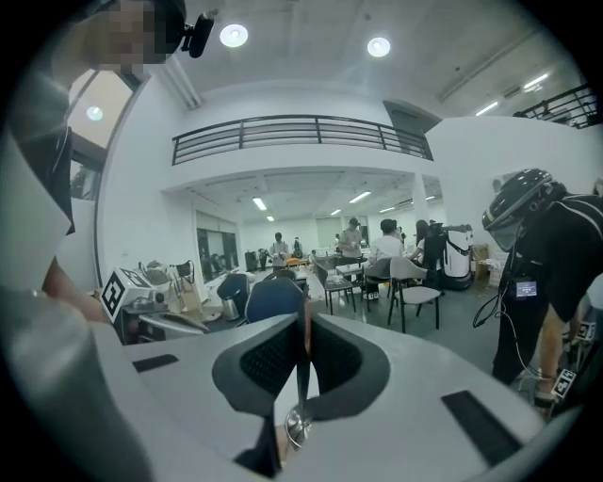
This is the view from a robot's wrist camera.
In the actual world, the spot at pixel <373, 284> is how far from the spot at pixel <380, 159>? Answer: about 2655 millimetres
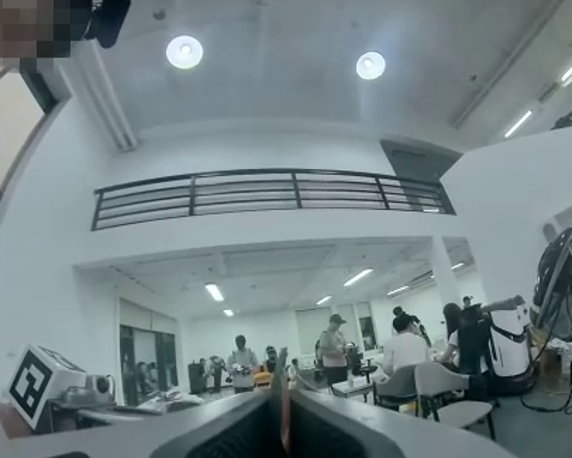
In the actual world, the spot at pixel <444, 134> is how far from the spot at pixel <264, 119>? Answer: about 5403 millimetres
